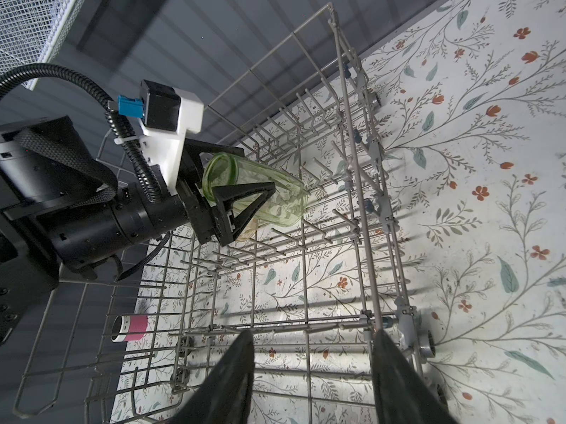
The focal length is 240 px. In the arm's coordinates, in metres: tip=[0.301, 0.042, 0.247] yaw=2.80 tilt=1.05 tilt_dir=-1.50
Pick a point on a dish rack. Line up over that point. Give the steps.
Dish rack: at (310, 283)
Where the gripper would land: (411, 334)
Offset right in the image ≈ -0.165 m
Offset up in the image ≈ 0.068 m
Image right, in the arm's axes = (cos(yaw), sin(yaw)) = (cos(2.80), sin(2.80)) = (-0.942, 0.335)
Image up, in the arm's axes = (-sin(yaw), cos(yaw)) = (-0.335, -0.942)
Move = offset right × image right + offset up × image up = -0.165 × (-0.942, 0.335) + 0.068 × (-0.335, -0.942) = (0.133, -0.119) m
Target = tip + move = (0.301, 0.042) + (0.133, -0.119) = (0.434, -0.077) m
Length of the move = √(0.133² + (-0.119)²) = 0.178 m
Lined up to begin with (within 0.02 m)? 0.178 ≥ 0.02, so no
